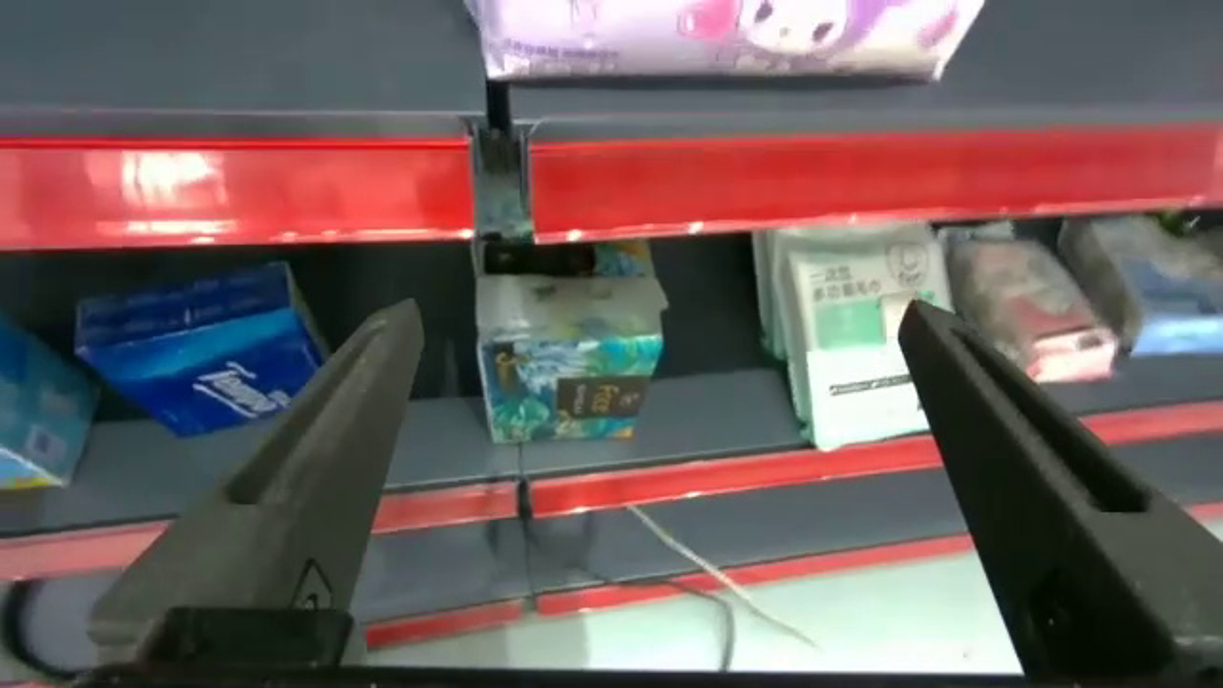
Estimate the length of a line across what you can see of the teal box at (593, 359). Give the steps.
Real span ~ 13.6 cm
Edge pixels: (480, 359), (658, 359)
Span in the image = 658 - 480 = 178 px
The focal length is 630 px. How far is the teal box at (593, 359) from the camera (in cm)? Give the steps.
Depth = focal length * real span / span in the image = 630 * 13.6 / 178 = 48.1 cm
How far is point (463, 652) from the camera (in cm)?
93.6
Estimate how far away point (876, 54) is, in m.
0.257
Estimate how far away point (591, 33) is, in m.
0.232
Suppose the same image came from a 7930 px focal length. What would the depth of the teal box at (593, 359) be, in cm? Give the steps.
Depth = focal length * real span / span in the image = 7930 * 13.6 / 178 = 605.9 cm
